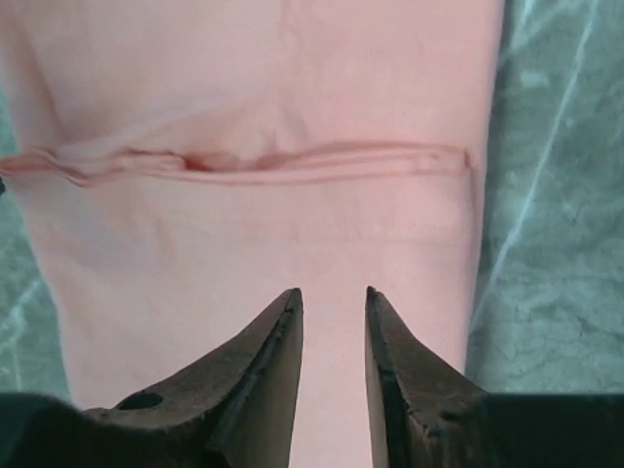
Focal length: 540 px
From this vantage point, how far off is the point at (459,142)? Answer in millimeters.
Its depth is about 188 millimeters.
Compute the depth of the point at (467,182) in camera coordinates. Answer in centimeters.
Around 19.2 centimeters.
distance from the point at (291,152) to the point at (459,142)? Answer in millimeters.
roughly 68 millimeters
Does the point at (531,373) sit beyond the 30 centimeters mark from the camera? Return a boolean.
False
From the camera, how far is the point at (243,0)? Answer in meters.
About 0.208 meters from the camera.
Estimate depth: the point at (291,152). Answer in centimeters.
22.0 centimeters.
